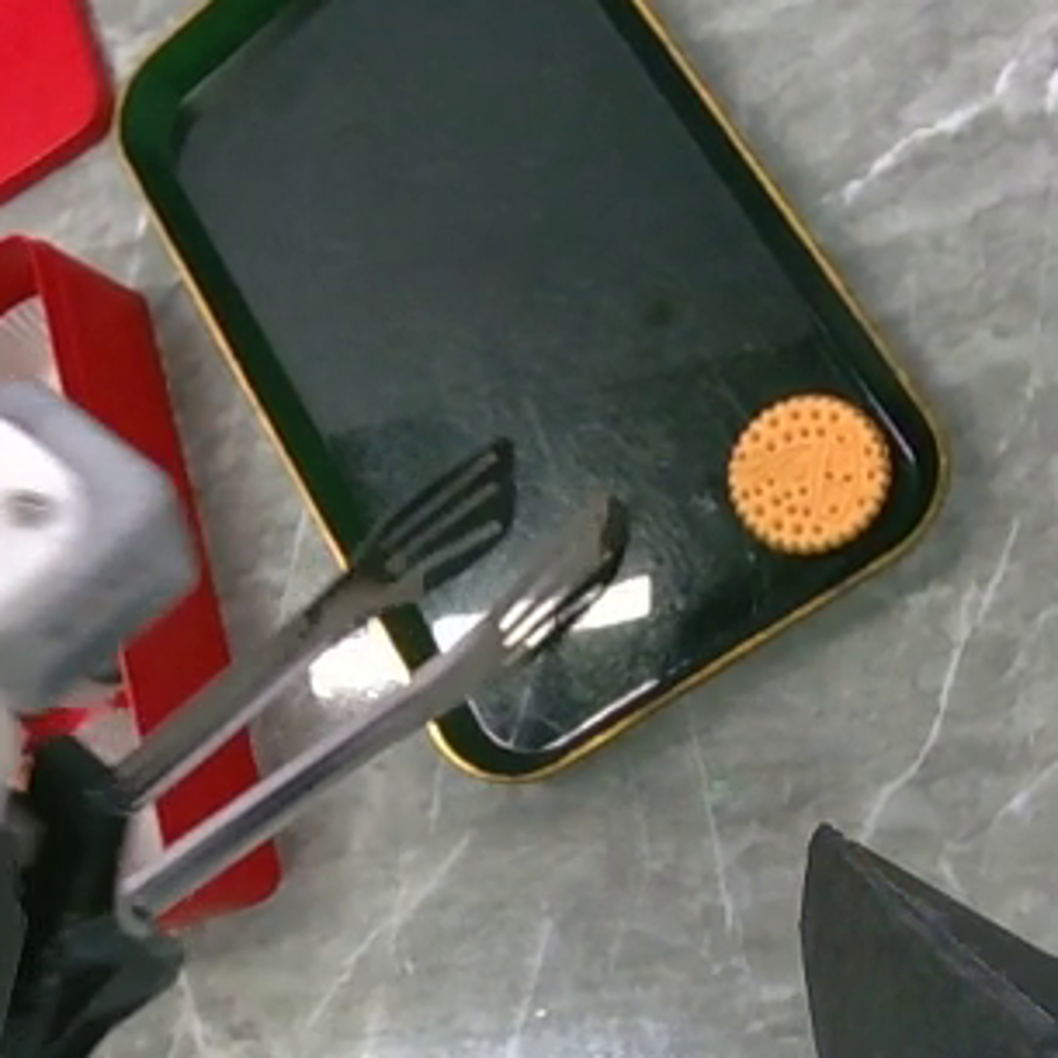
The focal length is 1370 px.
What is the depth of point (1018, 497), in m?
0.405
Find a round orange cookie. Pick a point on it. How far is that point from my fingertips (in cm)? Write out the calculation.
Where the fingertips would meet: pixel (399, 868), depth ≈ 14.9 cm
Round orange cookie: pixel (813, 466), depth ≈ 41.4 cm
Forward = object depth - fingertip depth = 41.4 - 14.9 = 26.5 cm
Right of the fingertips ≈ 11.6 cm
Down from the fingertips ≈ -8.9 cm
Total distance = sqrt(forward^2 + right^2 + down^2) = sqrt(26.5^2 + 11.6^2 + (-8.9)^2) = 30.3 cm
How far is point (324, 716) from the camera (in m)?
0.490
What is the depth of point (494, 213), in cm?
47.2
